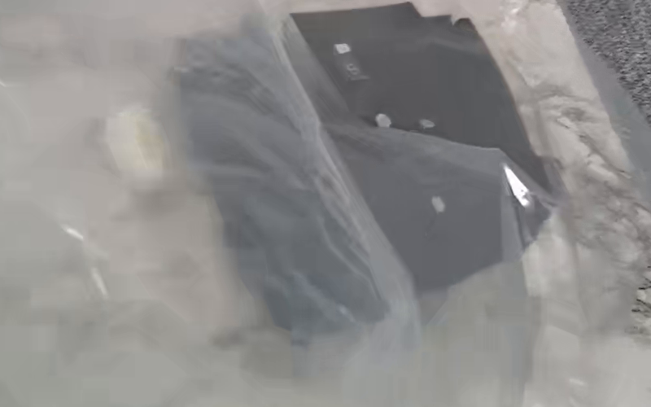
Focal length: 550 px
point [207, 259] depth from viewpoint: 34.9 centimeters.
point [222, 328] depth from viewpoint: 33.4 centimeters.
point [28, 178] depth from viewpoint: 33.8 centimeters.
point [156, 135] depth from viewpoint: 37.6 centimeters.
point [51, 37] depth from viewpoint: 38.6 centimeters.
